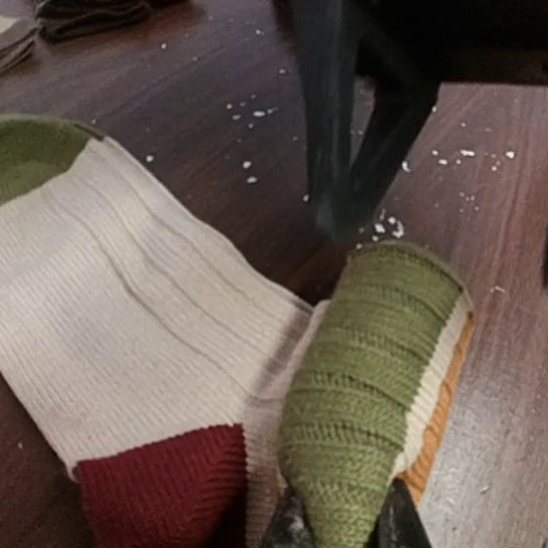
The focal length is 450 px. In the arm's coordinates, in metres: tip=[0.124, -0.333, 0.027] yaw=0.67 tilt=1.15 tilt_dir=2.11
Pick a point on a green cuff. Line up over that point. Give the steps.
Green cuff: pixel (370, 363)
Going straight down, the gripper lands at: (345, 498)
Offset right in the picture ≈ 0.000 m
Offset up in the picture ≈ 0.024 m
Picture right, in the arm's axes = (cos(yaw), sin(yaw)) = (cos(0.67), sin(0.67)) = (0.784, 0.621)
Picture up, in the arm's axes = (-sin(yaw), cos(yaw)) = (-0.621, 0.784)
Move = offset right · picture right + offset up · picture up = 0.000 · (0.784, 0.621) + 0.024 · (-0.621, 0.784) = (-0.015, 0.019) m
New position = tip + move = (0.124, -0.333) + (-0.015, 0.019) = (0.109, -0.314) m
Length of the move = √((-0.015)² + 0.019²) = 0.024 m
Lined up to begin with (within 0.02 m)? 0.024 ≥ 0.02, so no
